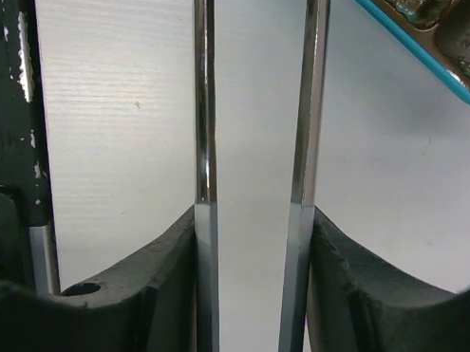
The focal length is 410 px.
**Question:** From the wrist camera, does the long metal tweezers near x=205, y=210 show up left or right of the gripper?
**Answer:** left

